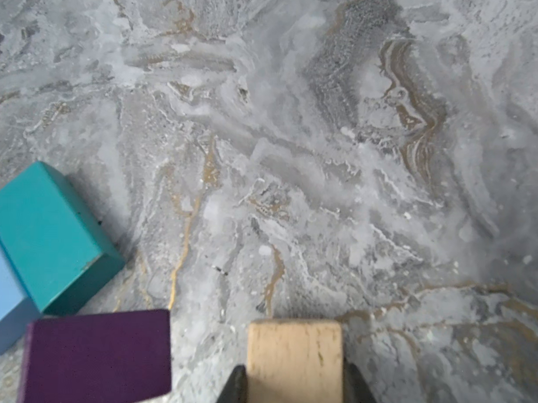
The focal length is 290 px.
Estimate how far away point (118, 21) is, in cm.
16.9
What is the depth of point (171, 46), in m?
0.158
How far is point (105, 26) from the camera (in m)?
0.168
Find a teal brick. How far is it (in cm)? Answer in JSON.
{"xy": [63, 257], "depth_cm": 10.9}
